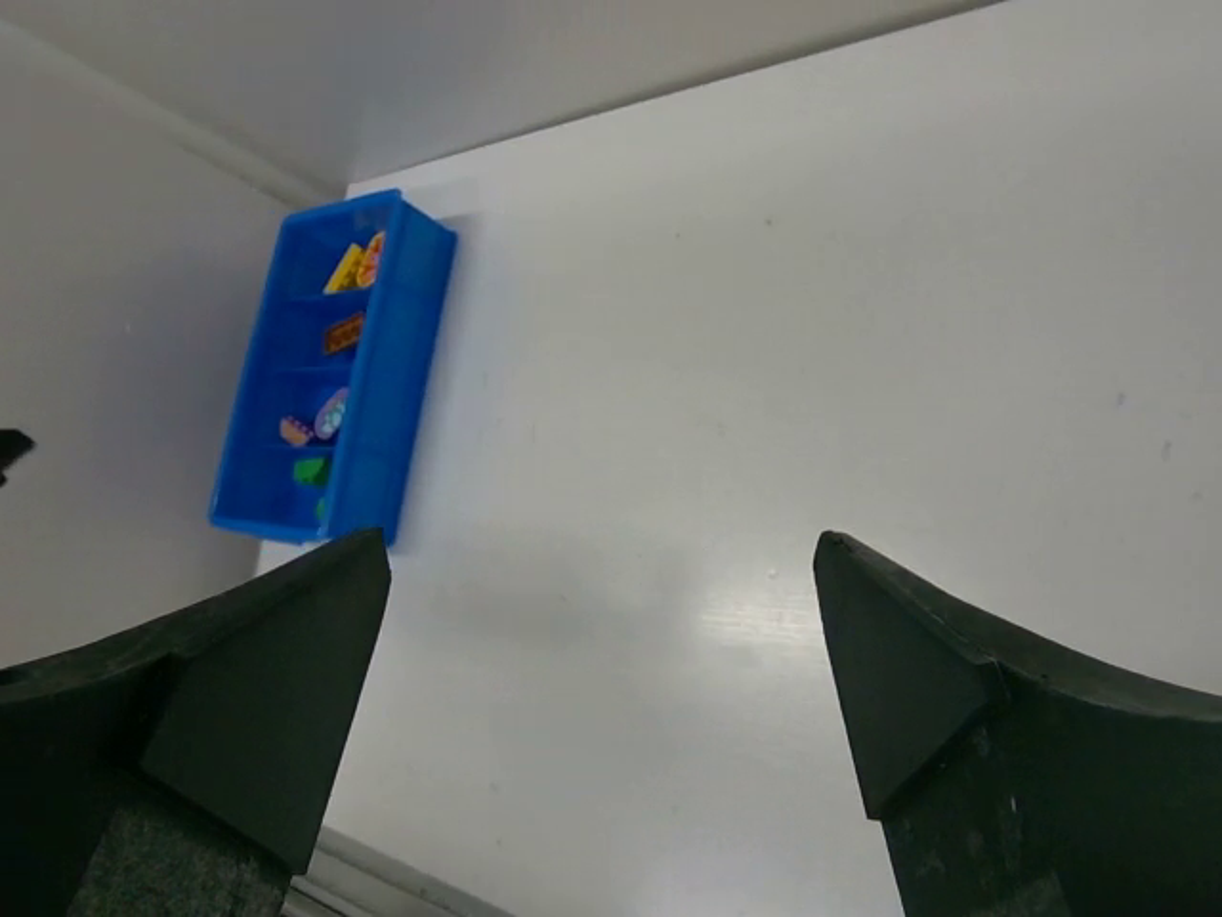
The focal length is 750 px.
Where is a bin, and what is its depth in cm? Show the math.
Pixel: (411, 383)
Opposite edges: (299, 542), (372, 192)
Span in the image = sqrt((372 - 299)^2 + (542 - 192)^2) = 358 px
Physical span ≈ 35.4 cm
Depth = focal length * physical span / span in the image = 750 * 35.4 / 358 = 74.2 cm
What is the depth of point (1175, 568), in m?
0.40
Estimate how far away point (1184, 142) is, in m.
0.44
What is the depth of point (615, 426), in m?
0.62
